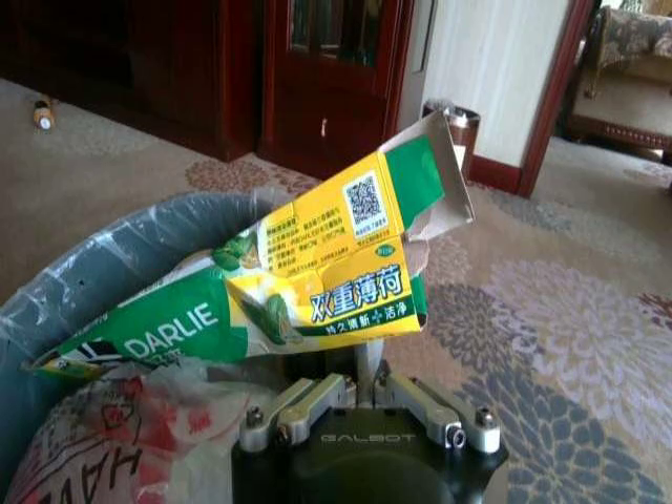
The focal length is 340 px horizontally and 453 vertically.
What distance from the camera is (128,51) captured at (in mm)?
1440

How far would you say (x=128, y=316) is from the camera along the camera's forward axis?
0.176 meters

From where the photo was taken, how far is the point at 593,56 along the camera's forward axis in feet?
8.568

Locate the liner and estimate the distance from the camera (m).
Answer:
[100, 273], 0.222 m

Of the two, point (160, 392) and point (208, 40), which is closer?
point (160, 392)

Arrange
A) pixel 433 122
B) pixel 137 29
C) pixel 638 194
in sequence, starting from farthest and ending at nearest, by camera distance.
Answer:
pixel 638 194, pixel 137 29, pixel 433 122

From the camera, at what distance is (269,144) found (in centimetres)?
144.7

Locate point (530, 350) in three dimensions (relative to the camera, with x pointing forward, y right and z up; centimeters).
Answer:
(78.6, 44.0, -16.0)

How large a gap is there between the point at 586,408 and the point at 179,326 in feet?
2.592

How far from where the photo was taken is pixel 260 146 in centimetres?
145.7

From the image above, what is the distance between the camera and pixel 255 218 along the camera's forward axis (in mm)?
244

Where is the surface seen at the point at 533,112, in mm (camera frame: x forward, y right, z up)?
(1495, 852, 479)

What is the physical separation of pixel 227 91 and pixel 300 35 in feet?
1.073

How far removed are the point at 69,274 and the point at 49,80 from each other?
2039mm

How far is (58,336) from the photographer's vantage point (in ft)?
0.674

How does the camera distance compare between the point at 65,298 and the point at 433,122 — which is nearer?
the point at 433,122

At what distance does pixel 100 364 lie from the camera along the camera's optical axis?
0.186 m

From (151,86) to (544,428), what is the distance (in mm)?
1644
